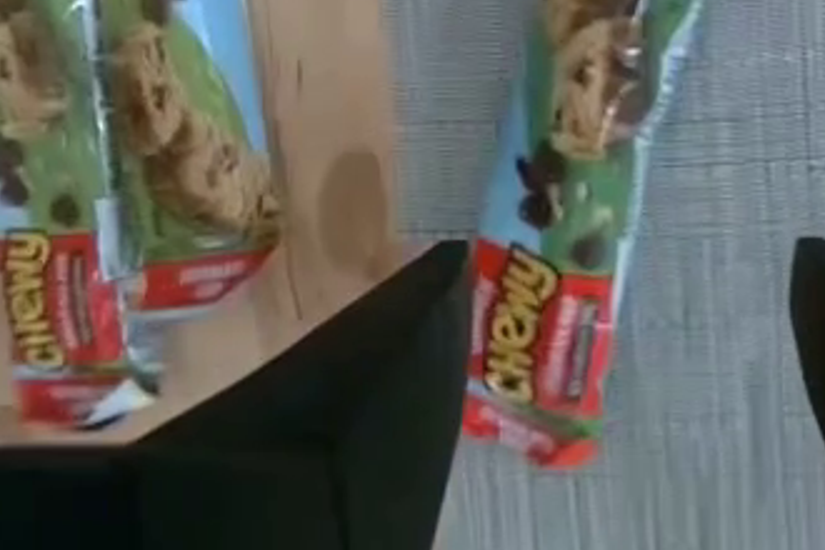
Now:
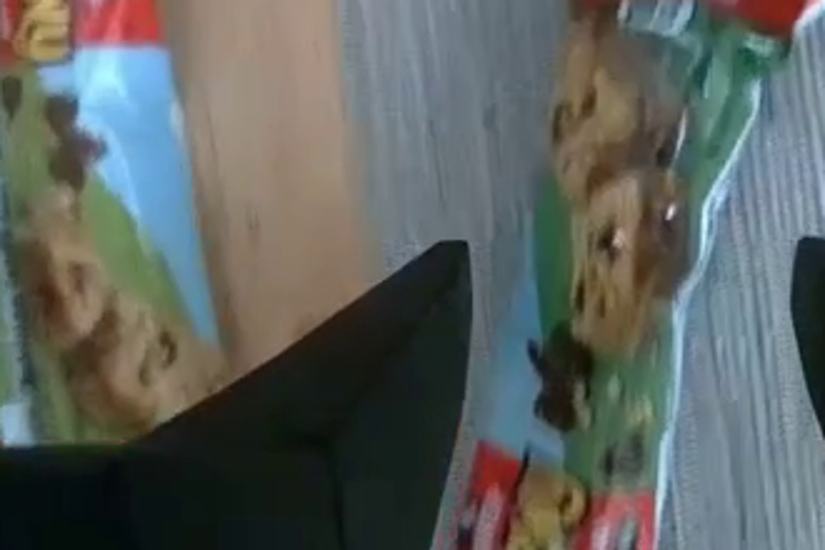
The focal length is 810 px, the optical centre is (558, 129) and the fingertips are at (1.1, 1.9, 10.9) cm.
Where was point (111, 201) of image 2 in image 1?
[187, 36]
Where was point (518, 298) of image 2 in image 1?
[510, 123]
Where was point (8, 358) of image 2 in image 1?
[101, 165]
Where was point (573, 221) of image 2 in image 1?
[556, 58]
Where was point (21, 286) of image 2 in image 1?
[112, 105]
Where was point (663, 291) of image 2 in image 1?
[626, 118]
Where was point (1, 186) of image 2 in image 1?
[98, 26]
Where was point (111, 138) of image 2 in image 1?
out of view
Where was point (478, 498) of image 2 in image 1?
[475, 283]
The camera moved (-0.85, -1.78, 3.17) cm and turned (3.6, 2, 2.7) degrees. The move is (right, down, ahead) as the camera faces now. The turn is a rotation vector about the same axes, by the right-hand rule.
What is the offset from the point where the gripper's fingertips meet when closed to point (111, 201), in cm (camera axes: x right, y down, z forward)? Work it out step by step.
Match in image 1: (187, 36)
Lens distortion: small
Corrected for the turn = (187, 36) rotated by (-3.6, -2, -2.7) degrees = (151, 105)
Disparity in y = 105 - 201 = -96 px
Pixels from centre = 105 - 129 = -24 px
Depth = (focal length * move down - pixels from centre * move ahead) / disparity = (810 * (-1.78) - (-24) * 3.17) / (-96) = (-1441.8 - (-76.08)) / (-96) = -1365.72 / (-96) = 14.2 cm
Right of the camera = (x - centre x) * depth / focal length = (111 - 558) * 14.2 / 810 = -7.8 cm
Down from the camera = (y - centre y) * depth / focal length = (201 - 129) * 14.2 / 810 = 1.3 cm
Offset = (right, down, depth) - fingertips = (-7.8, 1.3, 14.2) - (1.1, 1.9, 10.9) = (-8.9, -0.6, 3.3) cm
Would closing now pinch that exact spot? no
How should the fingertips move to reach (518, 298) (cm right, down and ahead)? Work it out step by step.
Match in image 1: (510, 123)
Lens distortion: small
Corrected for the turn = (510, 123) rotated by (-3.6, -2, -2.7) degrees = (482, 177)
Disparity in y = 177 - 298 = -121 px
Pixels from centre = 177 - 129 = 48 px
Depth = (focal length * move down - pixels from centre * move ahead) / disparity = (810 * (-1.78) - 48 * 3.17) / (-121) = (-1441.8 - 152.16) / (-121) = -1593.96 / (-121) = 13.2 cm
Right of the camera = (x - centre x) * depth / focal length = (518 - 558) * 13.2 / 810 = -0.7 cm
Down from the camera = (y - centre y) * depth / focal length = (298 - 129) * 13.2 / 810 = 2.8 cm
Offset = (right, down, depth) - fingertips = (-0.7, 2.8, 13.2) - (1.1, 1.9, 10.9) = (-1.8, 0.9, 2.3) cm
Would closing now pinch that exact spot? no
